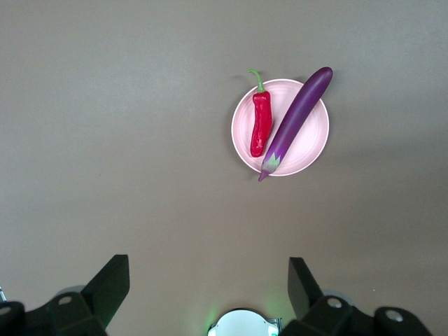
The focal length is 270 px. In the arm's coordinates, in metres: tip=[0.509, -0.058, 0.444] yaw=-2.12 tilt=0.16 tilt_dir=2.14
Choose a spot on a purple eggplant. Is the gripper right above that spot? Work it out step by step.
Purple eggplant: pixel (315, 87)
Where the gripper would land: (235, 152)
Error right in the image ≈ 0.150 m
Error up in the image ≈ 0.130 m
Image right, in the arm's axes = (cos(yaw), sin(yaw)) = (cos(-2.12), sin(-2.12)) = (-0.522, -0.853)
Image up, in the arm's axes = (-sin(yaw), cos(yaw)) = (0.853, -0.522)
Move = error right × image right + error up × image up = 0.150 × (-0.522, -0.853) + 0.130 × (0.853, -0.522) = (0.033, -0.196) m
Goal = tip + move = (0.509, -0.058) + (0.033, -0.196) = (0.542, -0.254) m
Length of the move = √(0.033² + (-0.196)²) = 0.199 m
Lined up (within 0.02 m)? 0.199 ≥ 0.02, so no
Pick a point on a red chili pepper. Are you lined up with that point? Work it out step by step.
Red chili pepper: pixel (262, 98)
Where the gripper would land: (235, 152)
Error right in the image ≈ 0.055 m
Error up in the image ≈ 0.113 m
Image right, in the arm's axes = (cos(yaw), sin(yaw)) = (cos(-2.12), sin(-2.12)) = (-0.522, -0.853)
Image up, in the arm's axes = (-sin(yaw), cos(yaw)) = (0.853, -0.522)
Move = error right × image right + error up × image up = 0.055 × (-0.522, -0.853) + 0.113 × (0.853, -0.522) = (0.068, -0.106) m
Goal = tip + move = (0.509, -0.058) + (0.068, -0.106) = (0.577, -0.164) m
Length of the move = √(0.068² + (-0.106)²) = 0.126 m
Lined up (within 0.02 m)? 0.126 ≥ 0.02, so no
